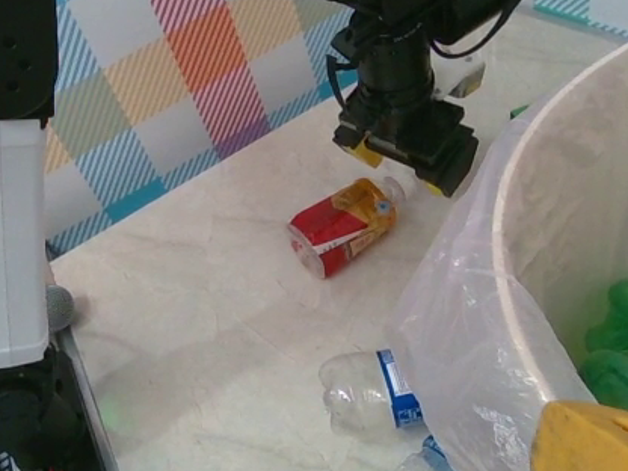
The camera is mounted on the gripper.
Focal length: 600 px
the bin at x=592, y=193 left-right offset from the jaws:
0.153 m right
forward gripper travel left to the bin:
0.162 m
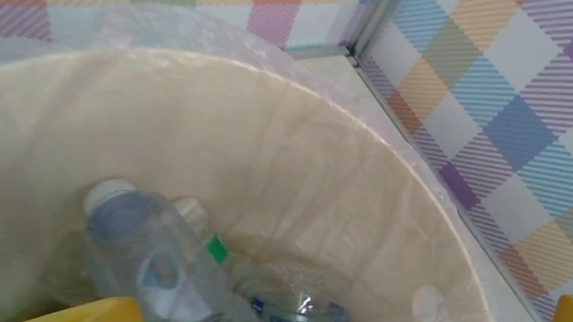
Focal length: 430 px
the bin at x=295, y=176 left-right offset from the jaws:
0.032 m left
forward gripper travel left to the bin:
0.187 m
